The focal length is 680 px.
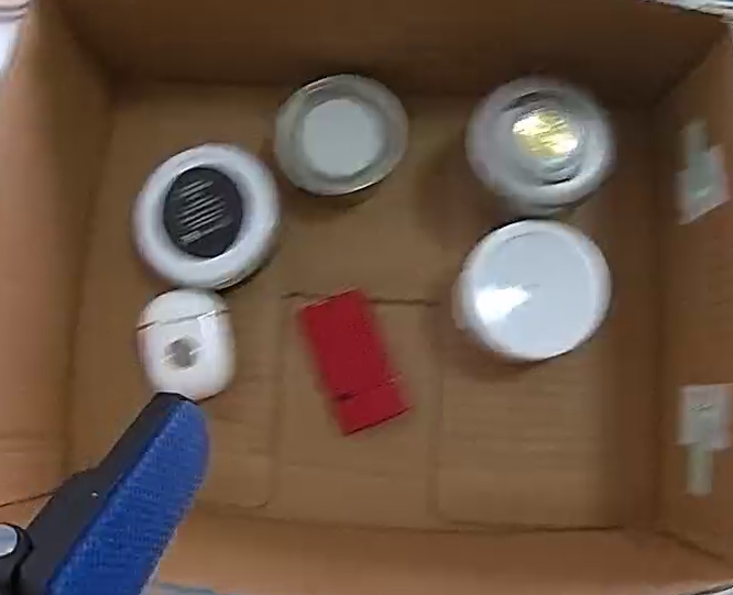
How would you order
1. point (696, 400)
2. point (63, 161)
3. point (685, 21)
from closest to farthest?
1. point (685, 21)
2. point (696, 400)
3. point (63, 161)

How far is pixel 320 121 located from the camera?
0.332 m

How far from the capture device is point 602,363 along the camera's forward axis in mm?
330

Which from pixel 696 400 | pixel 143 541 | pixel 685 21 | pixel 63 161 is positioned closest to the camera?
pixel 143 541

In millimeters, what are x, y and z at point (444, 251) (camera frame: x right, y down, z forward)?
(40, -24, 344)

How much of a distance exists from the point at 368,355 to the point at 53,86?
20.4 cm

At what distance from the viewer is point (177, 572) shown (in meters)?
0.234

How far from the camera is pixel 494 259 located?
30.3cm

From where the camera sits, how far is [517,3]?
0.873 feet

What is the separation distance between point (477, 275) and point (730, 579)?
0.562 feet

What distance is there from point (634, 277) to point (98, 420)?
293 mm

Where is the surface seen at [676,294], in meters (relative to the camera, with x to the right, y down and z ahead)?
(0.153, 0.001, 0.312)

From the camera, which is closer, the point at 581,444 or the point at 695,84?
the point at 695,84

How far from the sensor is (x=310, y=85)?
329mm

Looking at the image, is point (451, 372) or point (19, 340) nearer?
point (19, 340)

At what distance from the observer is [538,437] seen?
32.7 centimetres

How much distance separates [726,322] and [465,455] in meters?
0.141

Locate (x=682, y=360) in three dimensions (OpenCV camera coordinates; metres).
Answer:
(0.152, 0.034, 0.302)

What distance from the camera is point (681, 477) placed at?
11.46 inches

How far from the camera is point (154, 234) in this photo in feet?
1.054

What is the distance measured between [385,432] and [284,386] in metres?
0.055

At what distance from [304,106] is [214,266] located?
92 millimetres

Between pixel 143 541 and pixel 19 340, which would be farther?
pixel 19 340
